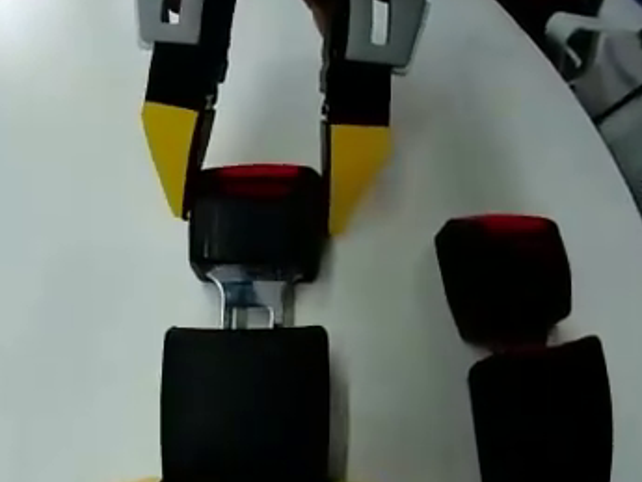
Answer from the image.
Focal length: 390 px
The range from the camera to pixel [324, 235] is 0.164 m.
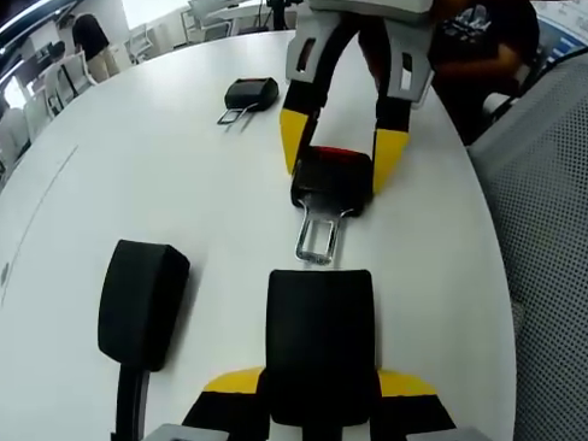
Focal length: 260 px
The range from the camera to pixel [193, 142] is 0.238 m.
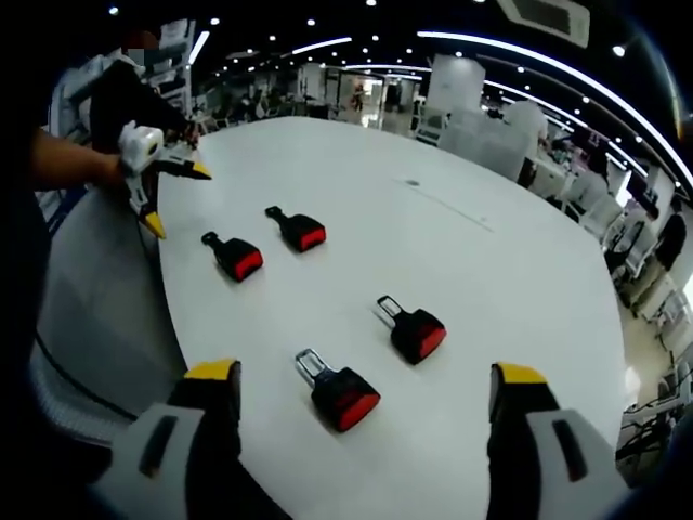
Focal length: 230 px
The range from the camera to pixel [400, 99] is 4.407 m.
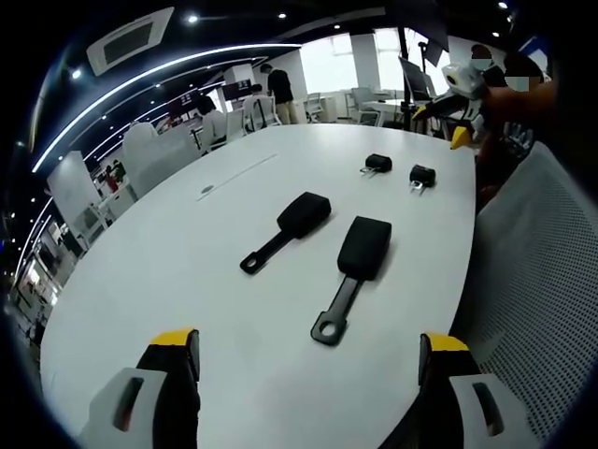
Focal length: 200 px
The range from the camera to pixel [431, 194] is 0.303 m.
